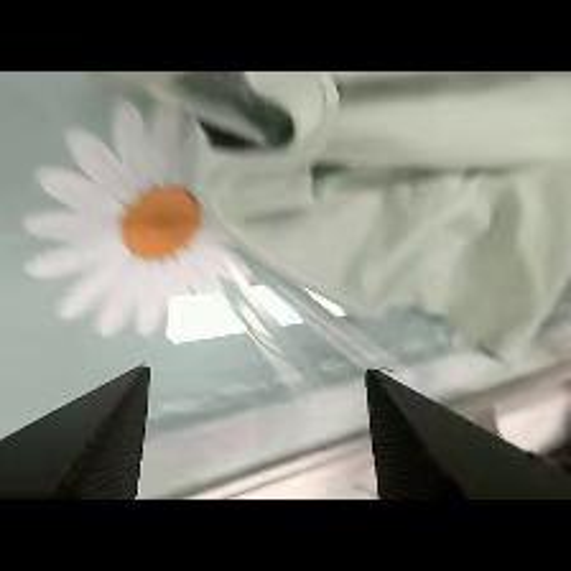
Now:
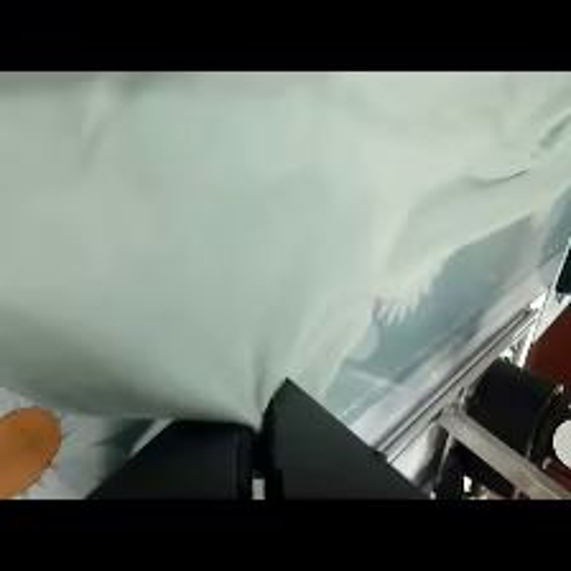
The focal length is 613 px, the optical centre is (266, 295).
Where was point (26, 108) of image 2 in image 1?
out of view
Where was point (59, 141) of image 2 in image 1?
out of view
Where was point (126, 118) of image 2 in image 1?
out of view
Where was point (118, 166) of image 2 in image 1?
out of view
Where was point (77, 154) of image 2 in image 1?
out of view
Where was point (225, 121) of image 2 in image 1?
out of view
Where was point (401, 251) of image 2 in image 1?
[544, 172]
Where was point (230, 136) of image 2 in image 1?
out of view
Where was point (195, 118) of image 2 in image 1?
out of view
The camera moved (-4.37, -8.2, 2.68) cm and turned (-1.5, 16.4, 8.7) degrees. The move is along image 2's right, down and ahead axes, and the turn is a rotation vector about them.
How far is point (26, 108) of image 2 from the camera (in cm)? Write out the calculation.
Match in image 1: out of view, so can't triangulate
Depth by eye ≈ 17.7 cm
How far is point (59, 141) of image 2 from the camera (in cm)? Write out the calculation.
Match in image 1: out of view, so can't triangulate
Depth by eye ≈ 18.9 cm
